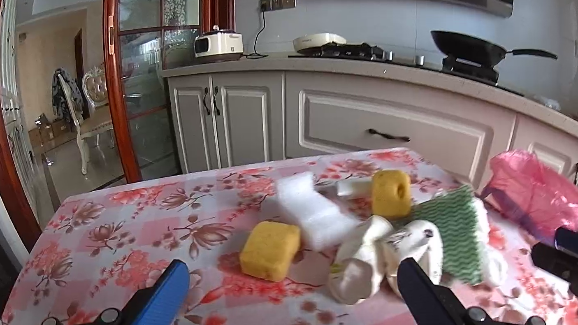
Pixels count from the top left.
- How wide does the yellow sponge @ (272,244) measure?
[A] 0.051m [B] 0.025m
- [A]
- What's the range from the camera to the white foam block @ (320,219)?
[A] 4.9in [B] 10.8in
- [B]
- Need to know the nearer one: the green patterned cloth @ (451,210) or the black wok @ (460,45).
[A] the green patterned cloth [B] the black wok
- [A]
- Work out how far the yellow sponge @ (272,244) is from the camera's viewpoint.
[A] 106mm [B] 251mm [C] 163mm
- [B]
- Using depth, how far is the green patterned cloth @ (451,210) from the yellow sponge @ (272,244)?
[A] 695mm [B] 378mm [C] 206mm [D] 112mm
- [C]
